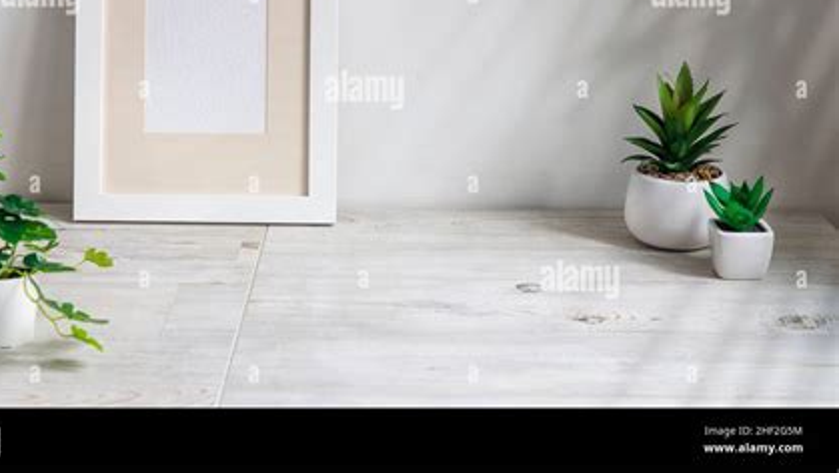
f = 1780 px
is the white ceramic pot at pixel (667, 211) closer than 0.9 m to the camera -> Nope
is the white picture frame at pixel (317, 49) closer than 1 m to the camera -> Nope
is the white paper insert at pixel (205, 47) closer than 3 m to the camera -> Yep
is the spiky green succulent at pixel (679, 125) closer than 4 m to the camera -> Yep
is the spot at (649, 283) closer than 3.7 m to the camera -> Yep
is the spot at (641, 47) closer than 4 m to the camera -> Yep
